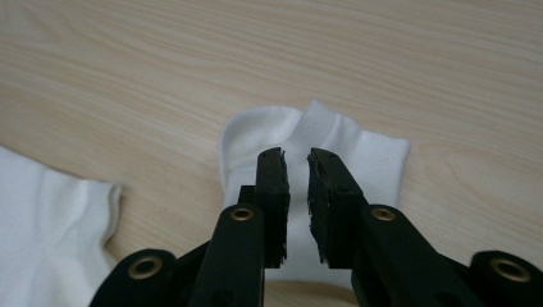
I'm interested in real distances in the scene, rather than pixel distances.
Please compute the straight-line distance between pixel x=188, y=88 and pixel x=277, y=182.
Approximately 13.8 centimeters.
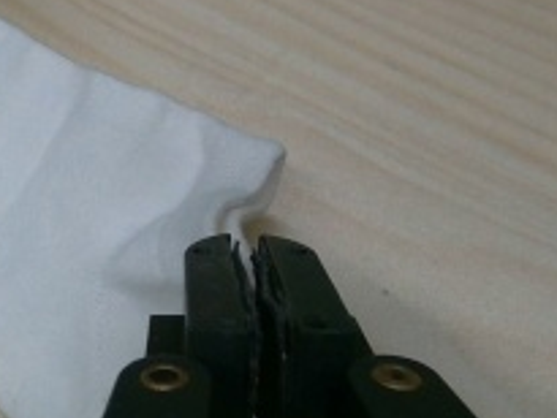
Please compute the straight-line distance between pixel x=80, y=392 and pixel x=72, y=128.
Approximately 7.2 centimeters.
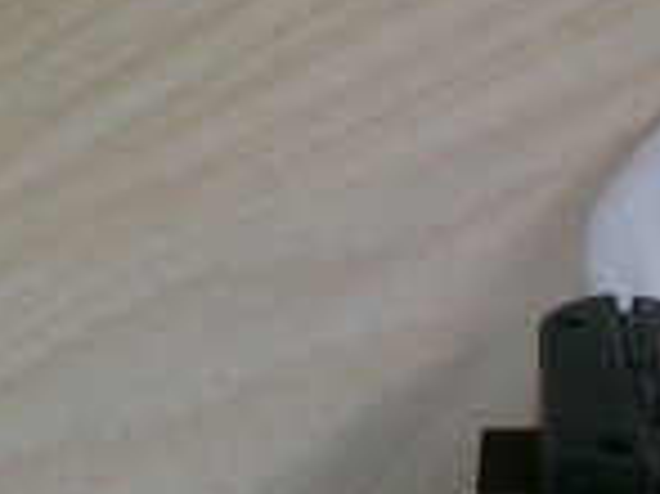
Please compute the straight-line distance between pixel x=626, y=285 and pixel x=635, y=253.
Approximately 0.5 centimeters.
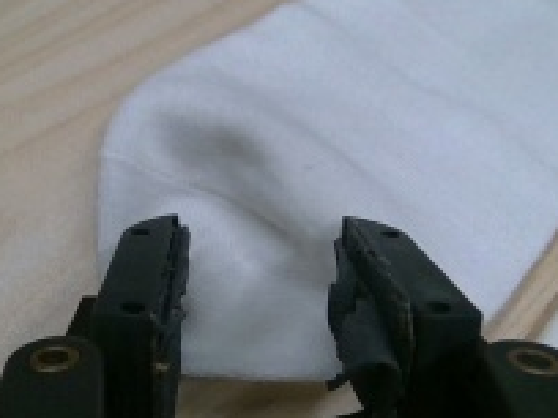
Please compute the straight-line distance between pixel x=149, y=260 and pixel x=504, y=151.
Approximately 8.8 centimeters.
